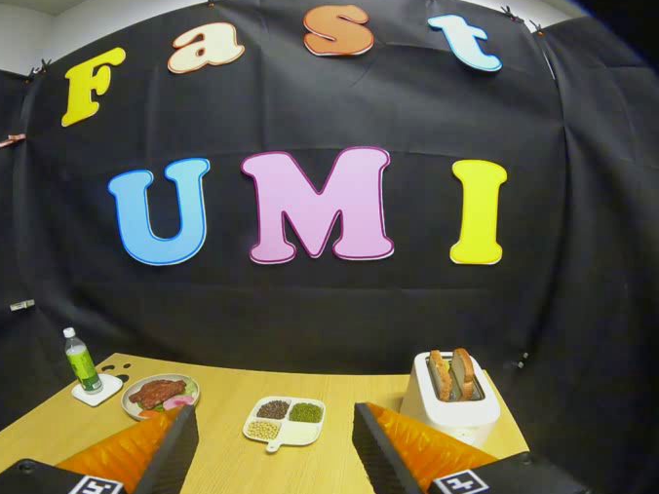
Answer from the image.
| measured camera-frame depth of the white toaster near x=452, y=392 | 44.2 cm |
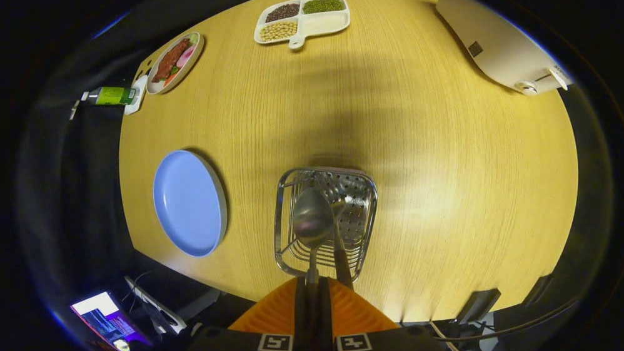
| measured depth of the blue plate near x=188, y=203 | 33.1 cm |
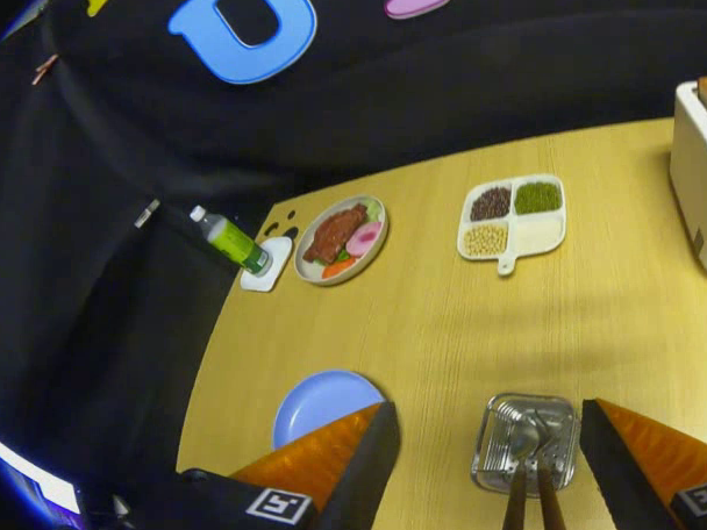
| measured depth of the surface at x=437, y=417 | 40.0 cm |
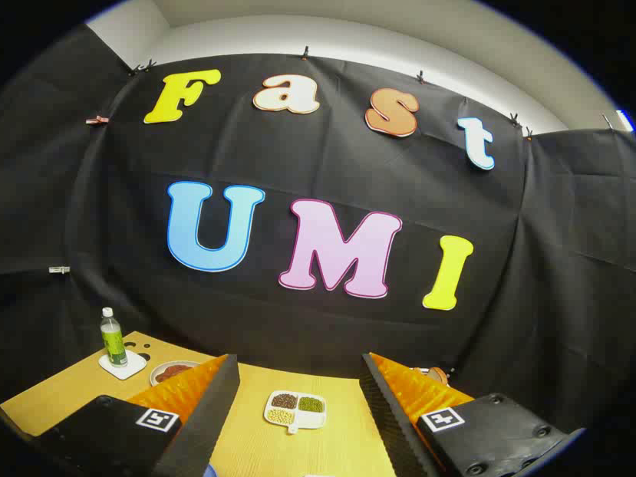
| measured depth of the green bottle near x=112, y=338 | 47.7 cm |
